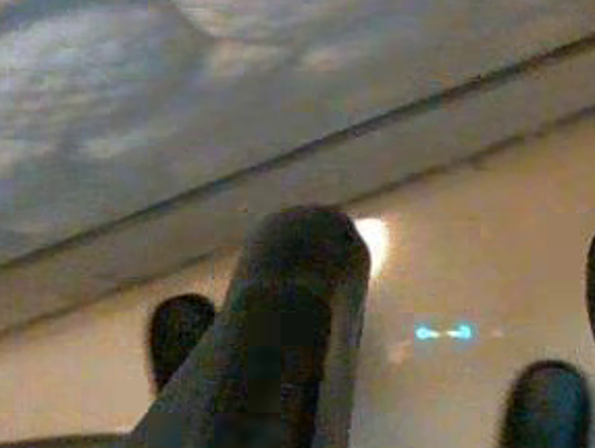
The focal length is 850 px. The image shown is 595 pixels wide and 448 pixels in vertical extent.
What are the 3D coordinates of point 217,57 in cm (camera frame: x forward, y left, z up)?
(21.6, 2.0, 4.2)

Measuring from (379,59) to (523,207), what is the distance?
0.389 metres

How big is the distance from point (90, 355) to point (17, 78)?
517 mm

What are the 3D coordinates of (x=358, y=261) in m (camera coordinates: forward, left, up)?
(0.099, -0.007, -0.004)

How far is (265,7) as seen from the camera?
195 millimetres

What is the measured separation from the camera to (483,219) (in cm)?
62.5

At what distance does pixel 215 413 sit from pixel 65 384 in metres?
0.658

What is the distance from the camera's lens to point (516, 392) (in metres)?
0.625

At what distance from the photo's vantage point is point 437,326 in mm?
639

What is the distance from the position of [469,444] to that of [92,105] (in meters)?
0.490

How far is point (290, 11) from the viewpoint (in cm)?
20.0

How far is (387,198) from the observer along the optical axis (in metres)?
0.642

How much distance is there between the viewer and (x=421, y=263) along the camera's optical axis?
2.095ft

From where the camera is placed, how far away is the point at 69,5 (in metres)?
0.171

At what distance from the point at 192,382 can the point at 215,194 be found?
1.045 ft

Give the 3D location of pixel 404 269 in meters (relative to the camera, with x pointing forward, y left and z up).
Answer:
(0.642, -0.082, -0.035)

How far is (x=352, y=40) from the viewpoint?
23.3 centimetres
